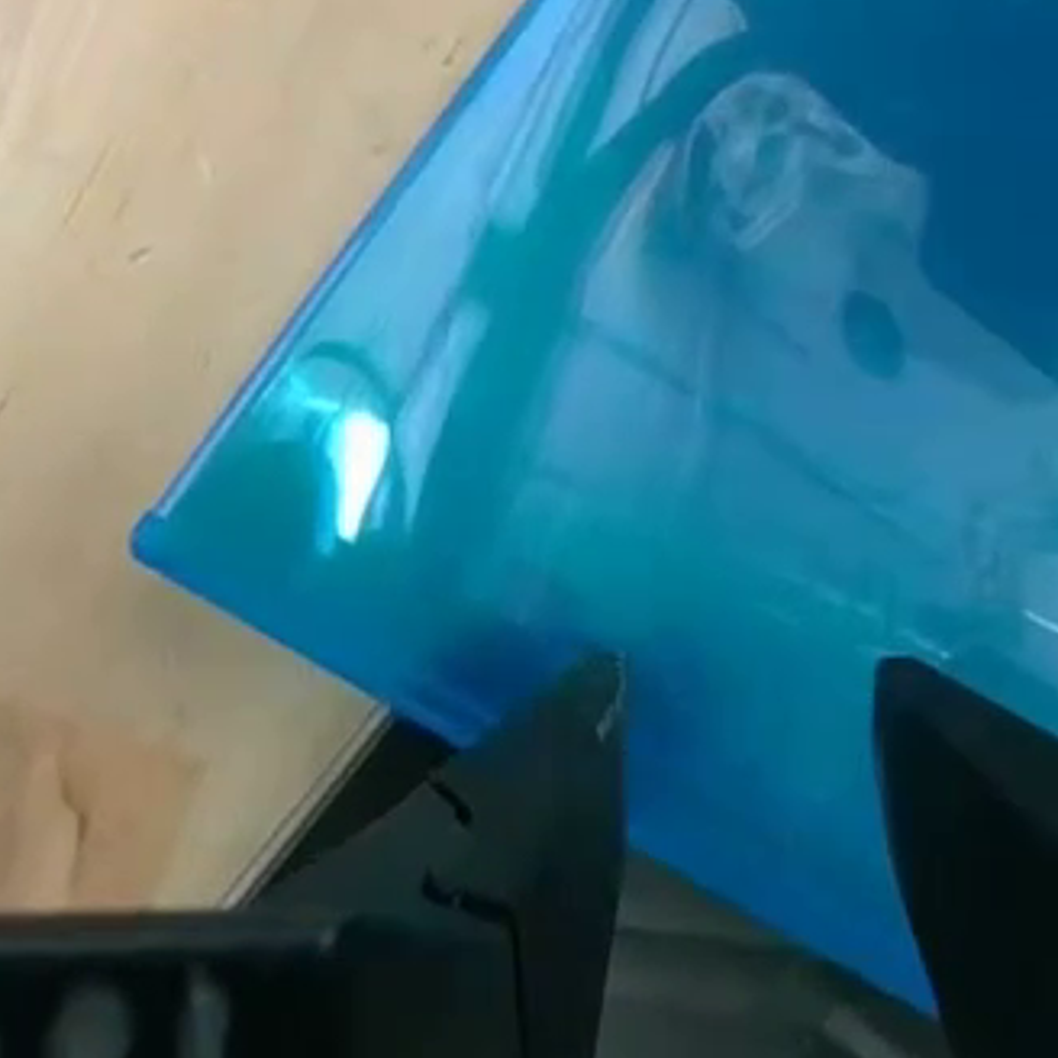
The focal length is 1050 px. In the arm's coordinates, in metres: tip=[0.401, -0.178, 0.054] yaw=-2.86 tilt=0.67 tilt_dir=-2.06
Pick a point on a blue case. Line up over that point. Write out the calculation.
Blue case: pixel (778, 382)
Where the gripper would land: (655, 693)
Offset right in the image ≈ 0.017 m
Offset up in the image ≈ 0.042 m
Image right, in the arm's axes = (cos(yaw), sin(yaw)) = (cos(-2.86), sin(-2.86)) = (-0.961, -0.278)
Image up, in the arm's axes = (-sin(yaw), cos(yaw)) = (0.278, -0.961)
Move = offset right · image right + offset up · image up = 0.017 · (-0.961, -0.278) + 0.042 · (0.278, -0.961) = (-0.005, -0.045) m
Target = tip + move = (0.401, -0.178) + (-0.005, -0.045) = (0.396, -0.223) m
Distance to move = √((-0.005)² + (-0.045)²) = 0.045 m
Lined up before moving (within 0.02 m)? 0.045 ≥ 0.02, so no
